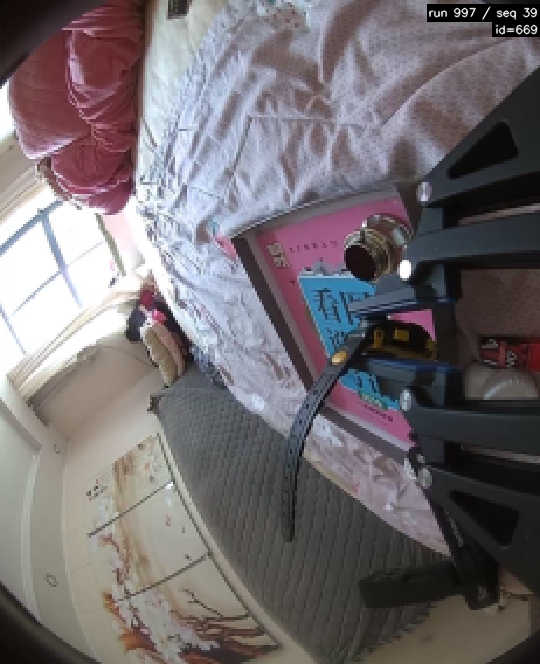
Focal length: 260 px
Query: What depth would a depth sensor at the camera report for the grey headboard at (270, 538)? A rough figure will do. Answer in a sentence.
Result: Relative to the camera, the grey headboard at (270, 538) sits at a depth of 72 centimeters.
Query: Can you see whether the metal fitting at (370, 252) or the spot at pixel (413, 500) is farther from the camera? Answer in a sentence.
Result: Between the spot at pixel (413, 500) and the metal fitting at (370, 252), the one that lies farther from the camera is the spot at pixel (413, 500).
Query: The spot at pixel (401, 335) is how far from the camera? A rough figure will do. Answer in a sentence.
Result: The range from the camera to the spot at pixel (401, 335) is 11 centimeters.
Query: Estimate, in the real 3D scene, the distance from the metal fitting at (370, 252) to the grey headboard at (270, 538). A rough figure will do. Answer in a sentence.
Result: The direct distance between the metal fitting at (370, 252) and the grey headboard at (270, 538) works out to 100 centimeters.
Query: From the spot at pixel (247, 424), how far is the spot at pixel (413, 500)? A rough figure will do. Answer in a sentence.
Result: The Euclidean distance from the spot at pixel (247, 424) to the spot at pixel (413, 500) measures 97 centimeters.
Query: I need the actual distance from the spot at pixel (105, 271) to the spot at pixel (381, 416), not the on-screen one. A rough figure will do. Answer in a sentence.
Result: The distance of the spot at pixel (105, 271) from the spot at pixel (381, 416) is about 352 centimeters.
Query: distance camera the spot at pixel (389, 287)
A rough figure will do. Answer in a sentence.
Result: Measured from the camera, the spot at pixel (389, 287) is 9 centimeters away.
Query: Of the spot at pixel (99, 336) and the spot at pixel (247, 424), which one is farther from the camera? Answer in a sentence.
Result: Of the spot at pixel (247, 424) and the spot at pixel (99, 336), the camera is farther from the spot at pixel (99, 336).
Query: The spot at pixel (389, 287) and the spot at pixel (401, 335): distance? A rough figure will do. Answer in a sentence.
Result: The direct distance between the spot at pixel (389, 287) and the spot at pixel (401, 335) works out to 3 centimeters.
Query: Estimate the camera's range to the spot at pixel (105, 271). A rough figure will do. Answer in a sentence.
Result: Looking through the camera, the spot at pixel (105, 271) is about 259 centimeters away.
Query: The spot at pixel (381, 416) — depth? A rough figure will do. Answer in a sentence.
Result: The estimated depth of the spot at pixel (381, 416) from the camera is 31 centimeters.
